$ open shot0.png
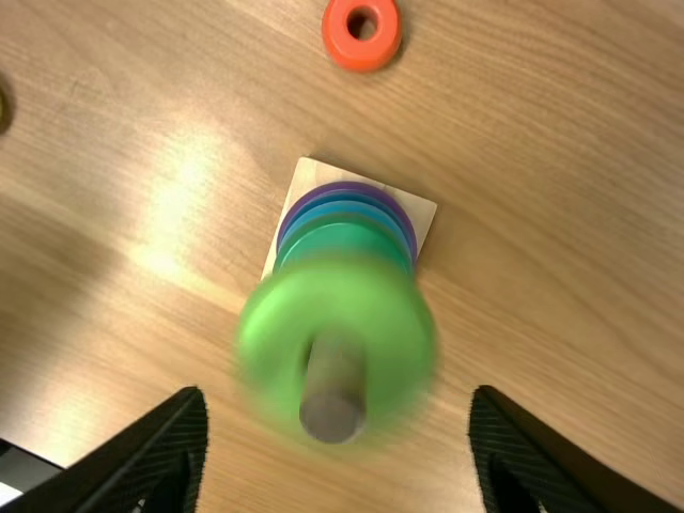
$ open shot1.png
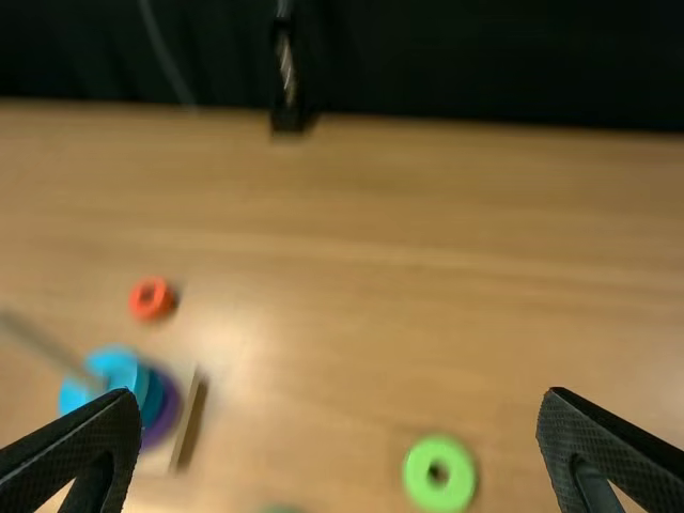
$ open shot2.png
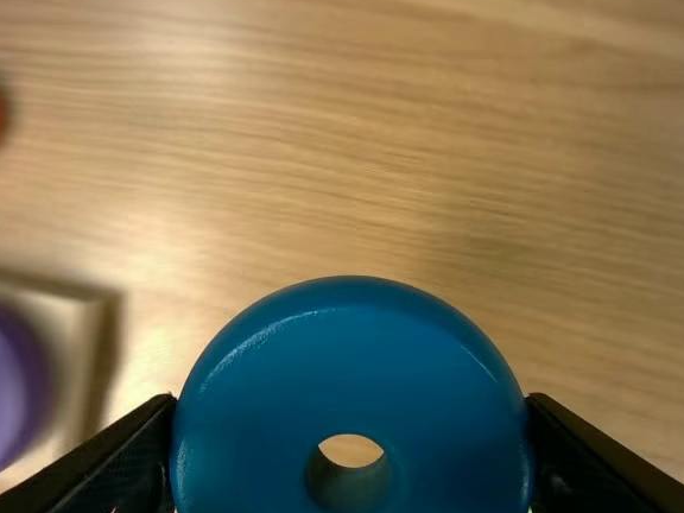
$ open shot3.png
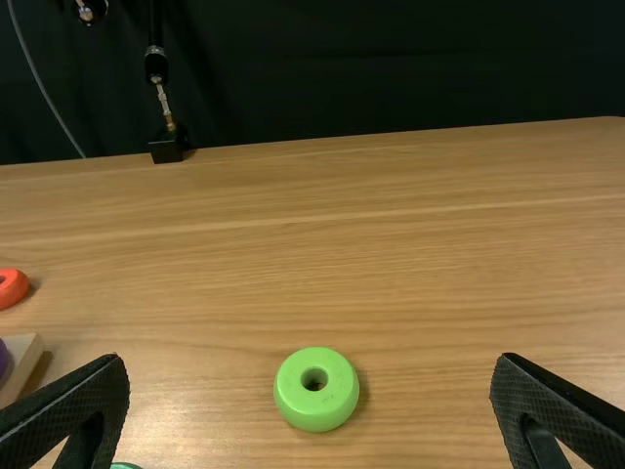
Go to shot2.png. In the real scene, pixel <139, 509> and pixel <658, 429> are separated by 22.7 cm, point to point.
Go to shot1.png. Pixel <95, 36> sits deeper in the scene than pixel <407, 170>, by 11.7 cm.
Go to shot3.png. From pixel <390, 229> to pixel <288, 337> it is 16.6 cm.
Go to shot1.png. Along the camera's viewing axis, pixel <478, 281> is 42.0 cm out.
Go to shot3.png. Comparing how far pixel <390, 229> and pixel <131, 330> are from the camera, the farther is pixel <390, 229>.
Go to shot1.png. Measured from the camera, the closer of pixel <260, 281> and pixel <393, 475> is pixel <393, 475>.
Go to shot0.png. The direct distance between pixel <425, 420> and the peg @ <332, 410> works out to 23.4 cm.
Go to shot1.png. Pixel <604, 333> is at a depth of 37.7 cm.
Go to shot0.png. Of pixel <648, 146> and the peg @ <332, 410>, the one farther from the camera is pixel <648, 146>.
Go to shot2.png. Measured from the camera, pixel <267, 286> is 20.8 cm away.
